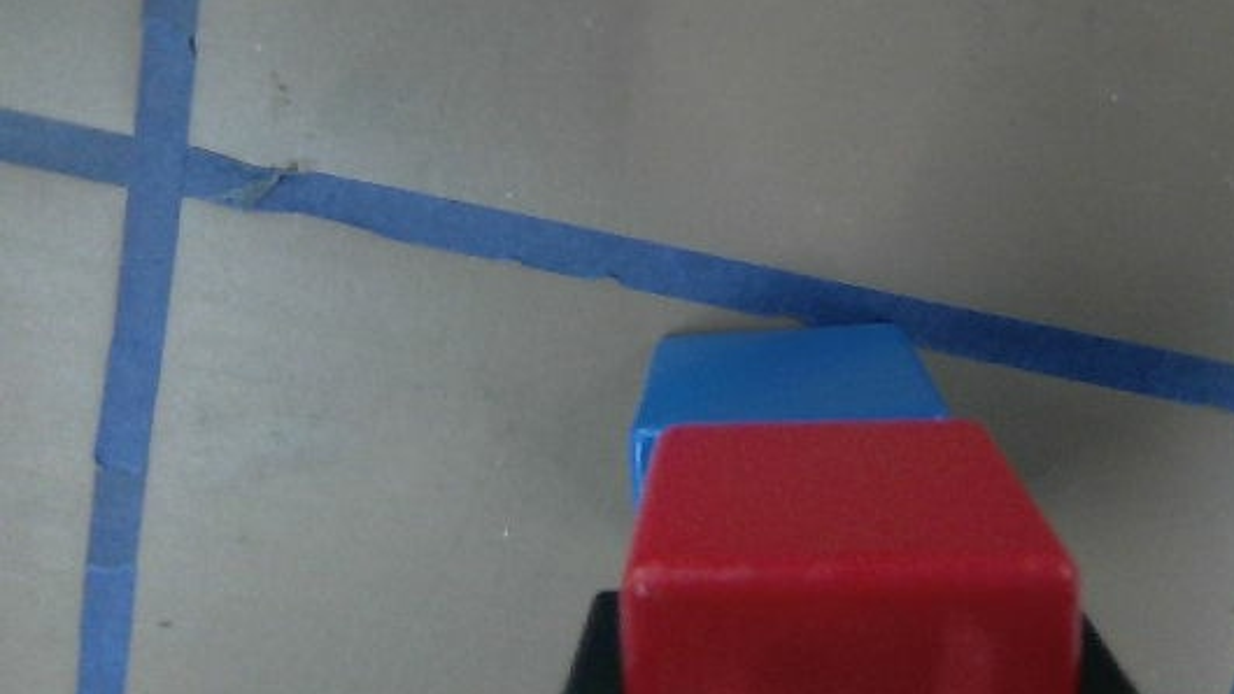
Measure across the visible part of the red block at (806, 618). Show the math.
Actual size ≈ 5.1 cm
Opposite edges: (622, 618), (1079, 618)
Size in pixels = 1079 - 622 = 457 px
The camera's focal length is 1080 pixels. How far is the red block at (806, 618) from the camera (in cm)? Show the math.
Depth = focal length · actual size / size in pixels = 1080 · 5.1 / 457 = 12.1 cm
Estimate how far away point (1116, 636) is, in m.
0.225
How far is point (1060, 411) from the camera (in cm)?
21.4
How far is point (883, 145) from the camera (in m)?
0.203
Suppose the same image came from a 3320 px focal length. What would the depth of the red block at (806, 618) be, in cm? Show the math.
Depth = focal length · actual size / size in pixels = 3320 · 5.1 / 457 = 37.1 cm
